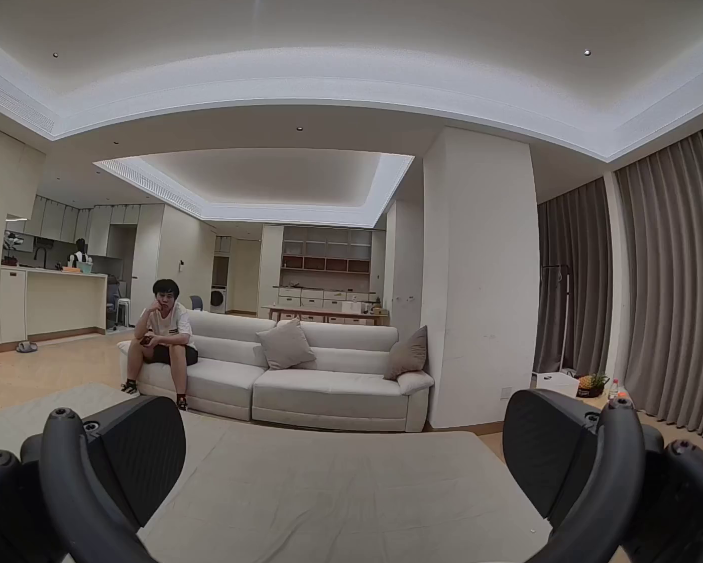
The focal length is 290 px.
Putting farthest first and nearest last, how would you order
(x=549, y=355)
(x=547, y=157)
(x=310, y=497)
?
(x=549, y=355) → (x=547, y=157) → (x=310, y=497)

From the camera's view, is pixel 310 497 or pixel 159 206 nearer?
pixel 310 497

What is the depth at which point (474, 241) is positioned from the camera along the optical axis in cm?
191.7

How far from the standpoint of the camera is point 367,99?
175.2cm

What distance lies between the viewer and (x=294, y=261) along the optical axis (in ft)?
19.27

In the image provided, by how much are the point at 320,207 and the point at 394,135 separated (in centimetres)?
352.6

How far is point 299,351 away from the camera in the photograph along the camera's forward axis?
2442mm

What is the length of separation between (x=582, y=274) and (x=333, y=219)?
438.3cm

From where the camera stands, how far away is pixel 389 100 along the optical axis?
1.76 m

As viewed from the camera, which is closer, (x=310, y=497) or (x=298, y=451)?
(x=310, y=497)

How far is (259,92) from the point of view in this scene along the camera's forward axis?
67.22 inches

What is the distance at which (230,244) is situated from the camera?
244.50 inches

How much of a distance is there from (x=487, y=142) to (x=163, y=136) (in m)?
2.85

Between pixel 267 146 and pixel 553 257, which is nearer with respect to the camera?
pixel 267 146

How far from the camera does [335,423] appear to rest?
77.50 inches

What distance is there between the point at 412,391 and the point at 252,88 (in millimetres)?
2519

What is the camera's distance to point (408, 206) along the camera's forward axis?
13.007ft

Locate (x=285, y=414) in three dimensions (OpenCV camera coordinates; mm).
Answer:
(-482, 1005, 1967)

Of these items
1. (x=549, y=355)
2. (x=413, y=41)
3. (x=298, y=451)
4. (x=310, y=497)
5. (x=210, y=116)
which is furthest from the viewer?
(x=549, y=355)

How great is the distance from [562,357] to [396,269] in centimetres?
254.2

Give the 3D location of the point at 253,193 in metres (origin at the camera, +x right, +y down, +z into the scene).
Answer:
(-1.756, -1.573, 4.779)

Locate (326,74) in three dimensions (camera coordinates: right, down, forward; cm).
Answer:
(-17.2, -149.5, 171.2)

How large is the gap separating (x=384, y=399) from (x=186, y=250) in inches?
209.71
